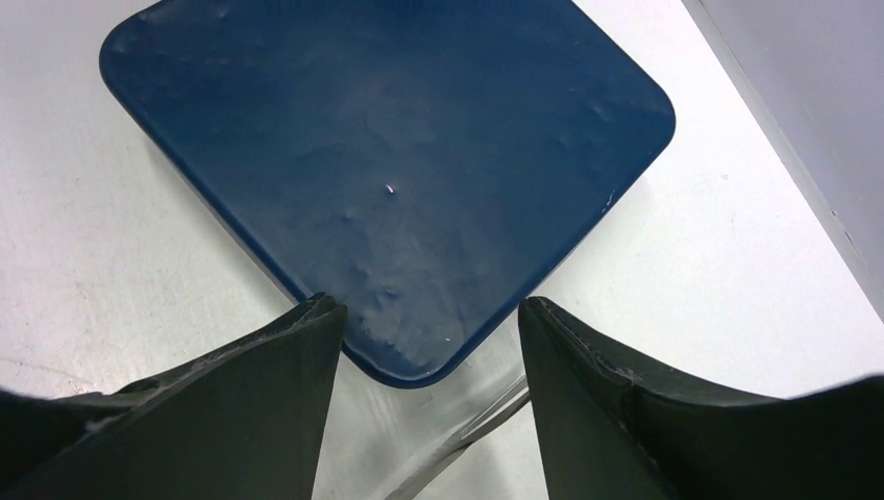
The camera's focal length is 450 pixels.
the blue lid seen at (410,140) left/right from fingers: Left: 0.8 centimeters.
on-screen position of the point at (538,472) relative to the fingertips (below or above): Below.
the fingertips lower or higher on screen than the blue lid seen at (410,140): Lower.
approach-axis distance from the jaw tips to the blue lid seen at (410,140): 6.6 centimeters.
